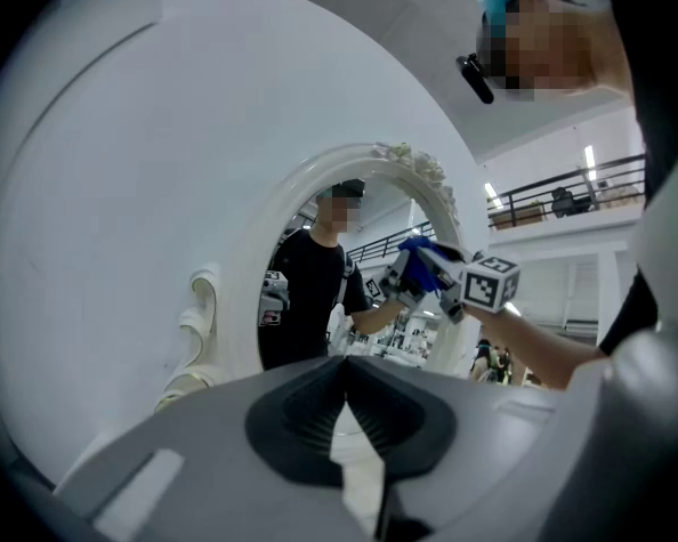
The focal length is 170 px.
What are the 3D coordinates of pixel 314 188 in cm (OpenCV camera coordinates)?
(-3.8, -12.8, 25.1)

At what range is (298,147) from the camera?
0.246 metres

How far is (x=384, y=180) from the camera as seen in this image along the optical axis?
14.45 inches

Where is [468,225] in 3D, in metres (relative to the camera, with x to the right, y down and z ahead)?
(0.447, -0.159, 0.500)

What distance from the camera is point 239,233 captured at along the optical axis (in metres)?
0.211

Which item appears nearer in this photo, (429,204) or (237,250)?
(237,250)

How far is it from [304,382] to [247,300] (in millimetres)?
164

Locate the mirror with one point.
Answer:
[315,298]

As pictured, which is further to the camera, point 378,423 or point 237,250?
point 237,250

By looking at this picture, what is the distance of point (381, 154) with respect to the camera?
11.95 inches

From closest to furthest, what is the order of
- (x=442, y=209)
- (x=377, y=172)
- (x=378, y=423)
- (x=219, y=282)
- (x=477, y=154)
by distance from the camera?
(x=378, y=423) → (x=219, y=282) → (x=377, y=172) → (x=442, y=209) → (x=477, y=154)

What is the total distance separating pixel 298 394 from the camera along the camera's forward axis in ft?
0.210

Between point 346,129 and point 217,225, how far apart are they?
29.9 cm

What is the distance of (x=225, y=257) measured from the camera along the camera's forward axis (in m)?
0.204

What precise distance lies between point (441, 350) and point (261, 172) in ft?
1.823

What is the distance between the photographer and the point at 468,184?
559 mm

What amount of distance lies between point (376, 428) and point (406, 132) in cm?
59.1

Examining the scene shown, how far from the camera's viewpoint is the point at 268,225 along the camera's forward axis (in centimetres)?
21.8
